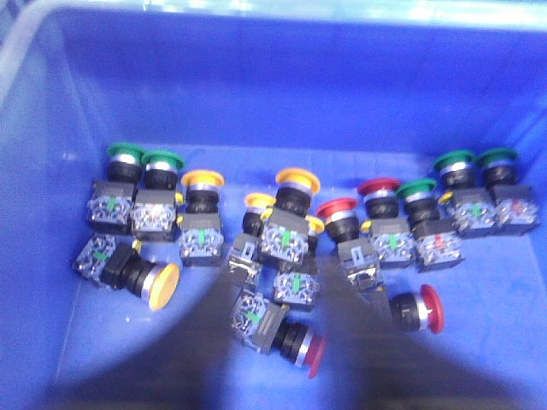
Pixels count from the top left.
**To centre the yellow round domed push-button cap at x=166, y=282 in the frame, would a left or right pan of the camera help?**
left

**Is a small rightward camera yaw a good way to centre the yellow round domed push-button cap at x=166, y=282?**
no

